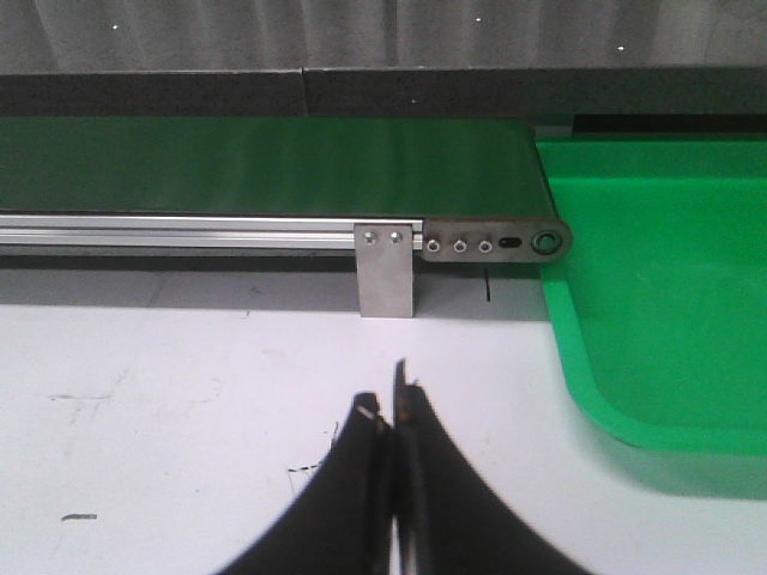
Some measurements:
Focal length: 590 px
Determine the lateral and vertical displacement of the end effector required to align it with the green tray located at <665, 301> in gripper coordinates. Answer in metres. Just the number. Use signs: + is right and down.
+0.173, +0.075
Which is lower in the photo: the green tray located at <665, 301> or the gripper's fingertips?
the gripper's fingertips
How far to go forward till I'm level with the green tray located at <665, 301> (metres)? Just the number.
0.243
